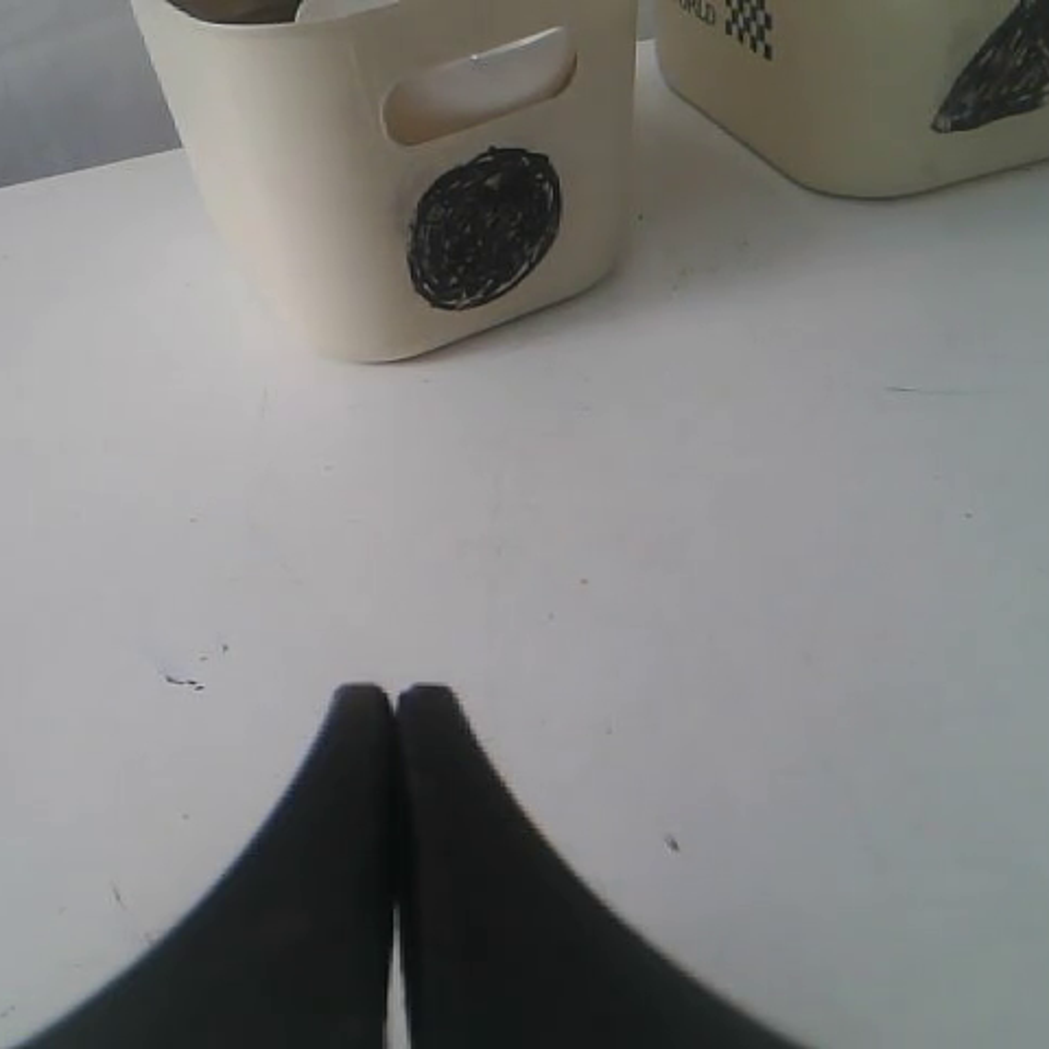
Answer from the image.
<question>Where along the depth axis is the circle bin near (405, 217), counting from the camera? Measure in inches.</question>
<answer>16.3 in</answer>
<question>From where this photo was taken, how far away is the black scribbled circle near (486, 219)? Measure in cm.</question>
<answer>42.9 cm</answer>
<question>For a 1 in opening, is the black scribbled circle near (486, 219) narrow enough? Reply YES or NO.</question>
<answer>NO</answer>
